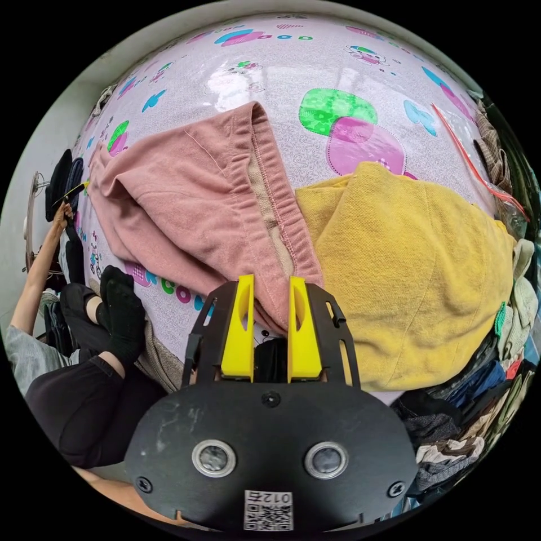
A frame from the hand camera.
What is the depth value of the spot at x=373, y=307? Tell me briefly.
Depth: 0.247 m.
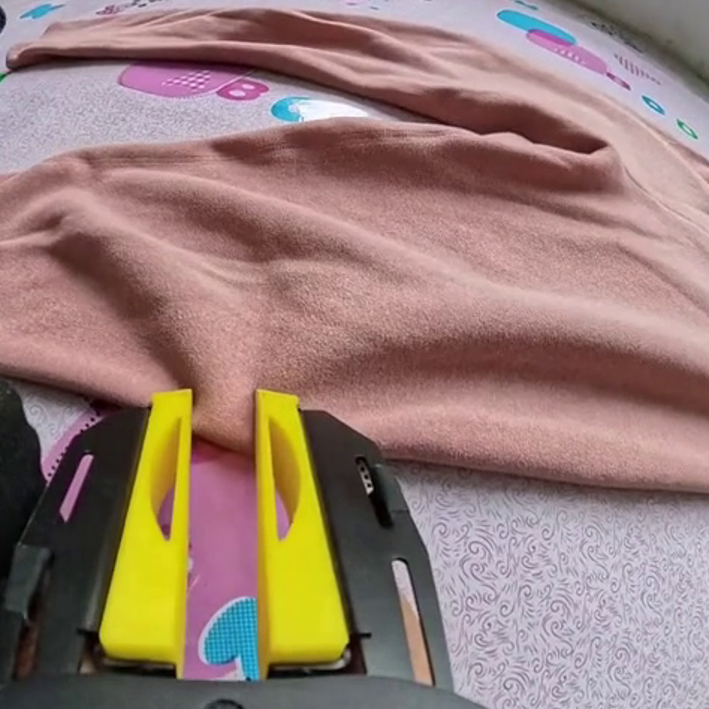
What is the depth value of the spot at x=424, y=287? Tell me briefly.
Depth: 0.526 m.
